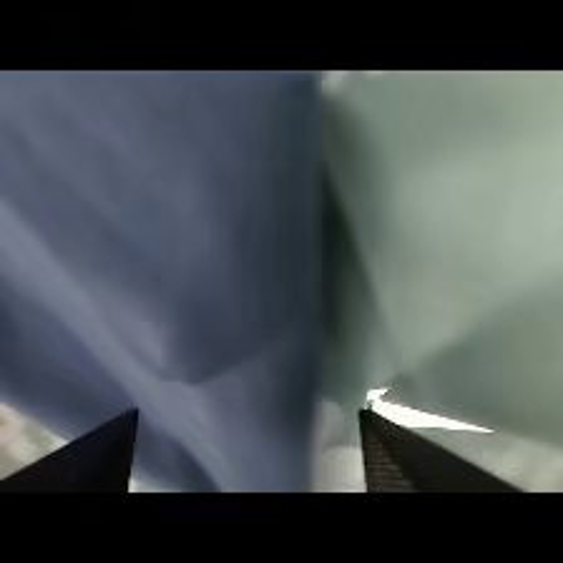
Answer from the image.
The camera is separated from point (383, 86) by thirteen centimetres.
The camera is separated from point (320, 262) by sixteen centimetres.
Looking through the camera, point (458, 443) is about sixteen centimetres away.
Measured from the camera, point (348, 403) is eighteen centimetres away.
